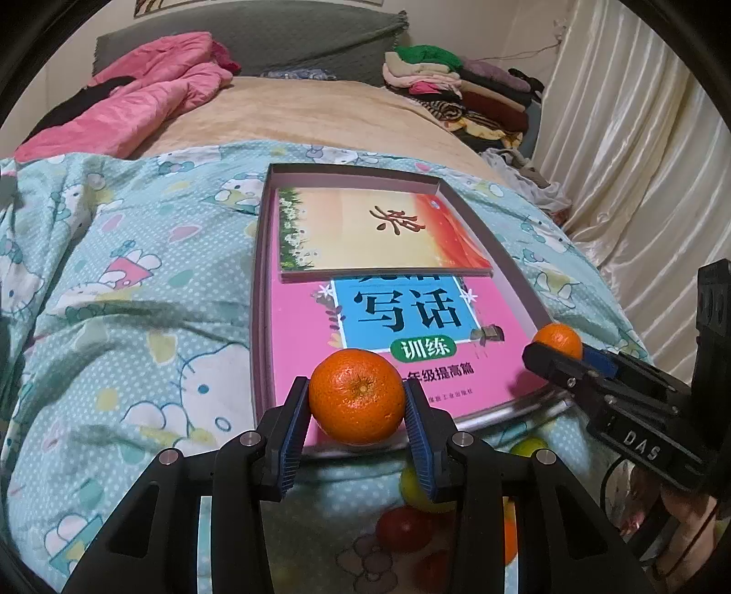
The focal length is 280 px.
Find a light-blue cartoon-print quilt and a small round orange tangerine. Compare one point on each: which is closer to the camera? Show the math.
Light-blue cartoon-print quilt: pixel (125, 262), depth ≈ 17.9 cm
Small round orange tangerine: pixel (356, 390), depth ≈ 9.9 cm
Depths: 9.9 < 17.9
Closer: small round orange tangerine
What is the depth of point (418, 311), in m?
0.217
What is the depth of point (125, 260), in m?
0.181
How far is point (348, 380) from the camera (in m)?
0.100
